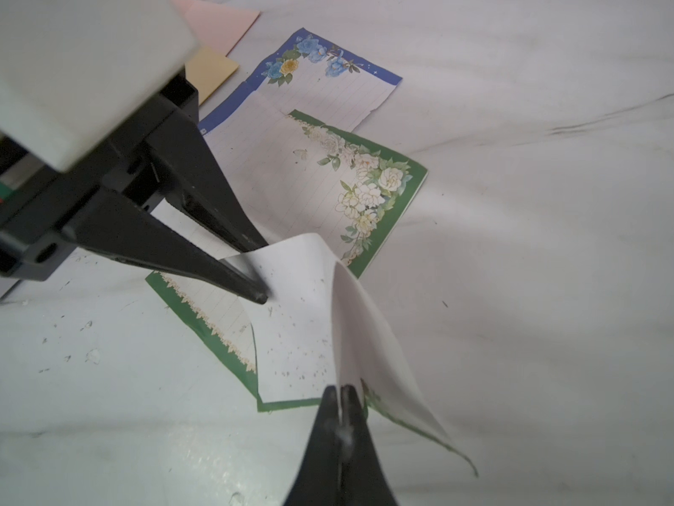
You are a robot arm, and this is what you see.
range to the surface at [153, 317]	19.9cm.
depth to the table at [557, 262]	15.6cm.
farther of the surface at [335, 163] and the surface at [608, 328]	The surface at [335, 163].
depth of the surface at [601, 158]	16.9cm.
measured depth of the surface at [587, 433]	13.0cm.
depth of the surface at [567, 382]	13.8cm.
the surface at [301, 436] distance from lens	15.5cm.
